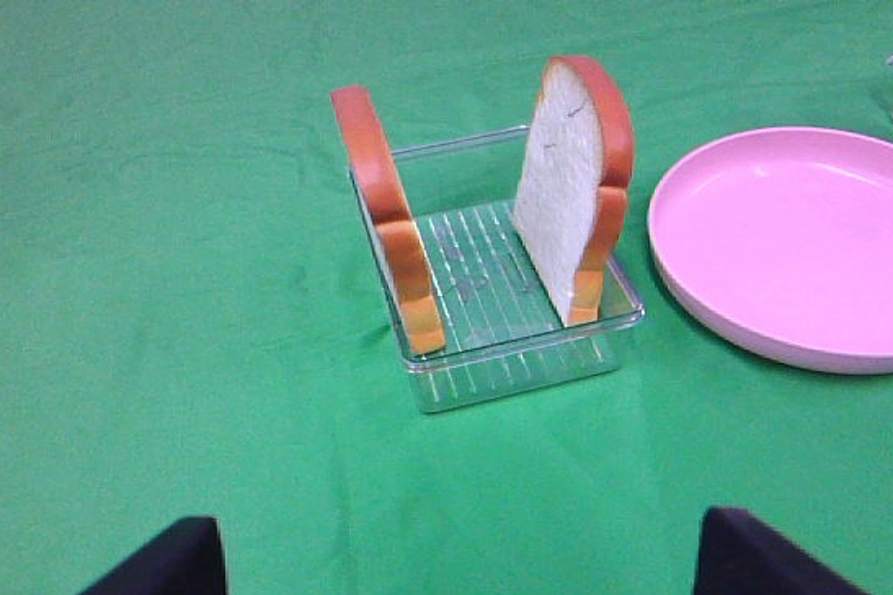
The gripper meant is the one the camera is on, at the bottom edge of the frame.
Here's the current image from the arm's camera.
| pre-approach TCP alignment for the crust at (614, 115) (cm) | 8.1 right, then 4.3 up |
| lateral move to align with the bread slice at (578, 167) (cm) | 6.9 right |
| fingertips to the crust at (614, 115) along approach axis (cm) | 30.7 |
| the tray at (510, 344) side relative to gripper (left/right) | right |
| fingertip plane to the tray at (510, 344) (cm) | 29.2 |
